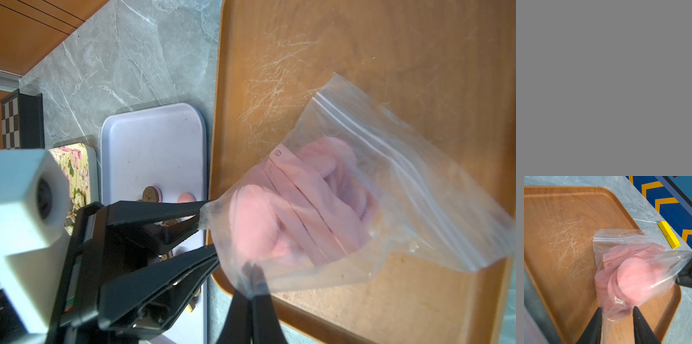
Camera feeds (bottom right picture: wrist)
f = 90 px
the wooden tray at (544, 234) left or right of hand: left
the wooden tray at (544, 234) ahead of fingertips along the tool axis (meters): 0.08
